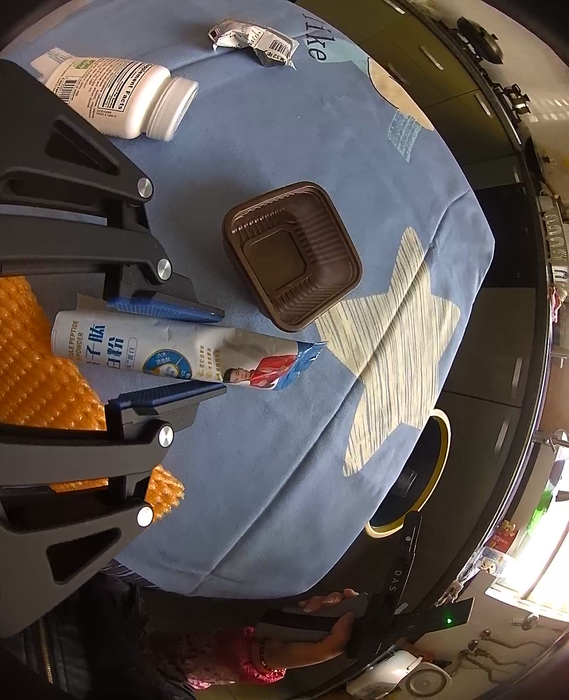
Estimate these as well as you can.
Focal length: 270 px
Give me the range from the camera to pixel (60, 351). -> Around 0.080 m.
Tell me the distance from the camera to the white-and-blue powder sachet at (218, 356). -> It's 0.104 m away.
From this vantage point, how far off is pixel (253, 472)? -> Around 0.162 m.
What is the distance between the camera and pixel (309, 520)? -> 0.193 m.
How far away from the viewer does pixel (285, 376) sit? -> I'd estimate 0.122 m.
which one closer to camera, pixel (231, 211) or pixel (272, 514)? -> Should be pixel (231, 211).
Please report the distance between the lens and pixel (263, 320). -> Close to 0.156 m.
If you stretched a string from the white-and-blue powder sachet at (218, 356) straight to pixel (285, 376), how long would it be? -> 0.034 m
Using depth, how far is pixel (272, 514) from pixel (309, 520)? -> roughly 0.042 m
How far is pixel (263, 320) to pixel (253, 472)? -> I get 0.098 m.
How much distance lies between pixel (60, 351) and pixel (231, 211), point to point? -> Around 0.097 m.
